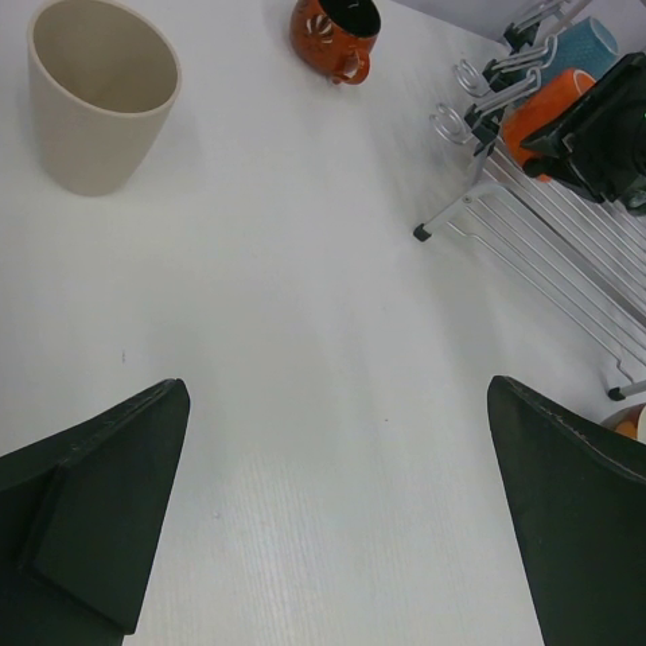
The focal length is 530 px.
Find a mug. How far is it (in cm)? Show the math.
Position in the image: (333, 32)
Edge pixels: (292, 42), (374, 42)
Size in the image = 374 - 292 = 82 px
True size ~ 7.9 cm
Distance = focal length * true size / size in the image = 530 * 7.9 / 82 = 51.1 cm
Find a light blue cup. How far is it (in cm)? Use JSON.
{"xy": [587, 47], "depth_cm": 55.6}
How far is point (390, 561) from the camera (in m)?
0.383
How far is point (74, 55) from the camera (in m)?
0.313
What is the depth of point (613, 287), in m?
0.494
